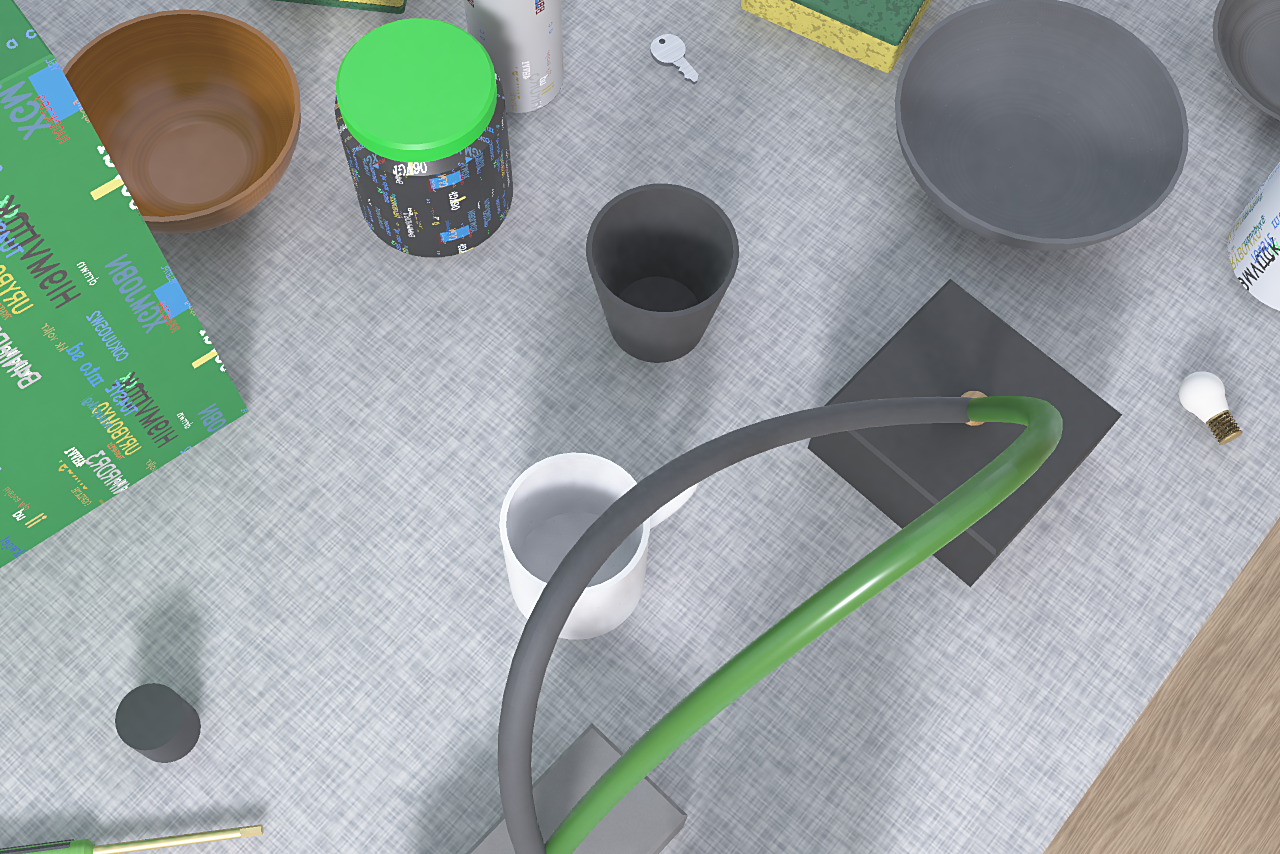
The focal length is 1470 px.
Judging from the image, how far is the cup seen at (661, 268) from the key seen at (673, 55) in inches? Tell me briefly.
~5.9 inches
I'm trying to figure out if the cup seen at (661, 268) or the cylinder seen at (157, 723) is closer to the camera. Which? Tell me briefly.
It's the cylinder.
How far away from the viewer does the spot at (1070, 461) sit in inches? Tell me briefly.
That's 28.6 inches.
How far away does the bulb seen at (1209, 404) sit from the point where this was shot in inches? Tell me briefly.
Maybe 30.8 inches.
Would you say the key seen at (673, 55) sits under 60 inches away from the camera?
Yes.
